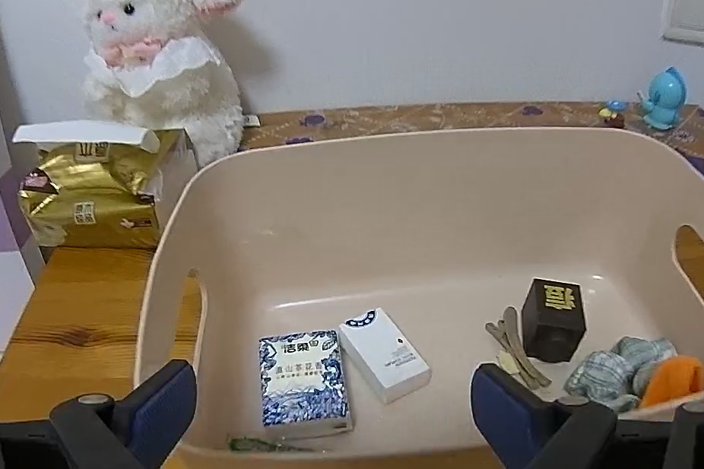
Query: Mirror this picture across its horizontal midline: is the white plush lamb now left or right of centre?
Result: Left
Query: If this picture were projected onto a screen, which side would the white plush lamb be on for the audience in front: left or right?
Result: Left
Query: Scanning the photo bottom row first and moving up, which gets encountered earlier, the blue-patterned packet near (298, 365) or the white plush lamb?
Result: The blue-patterned packet
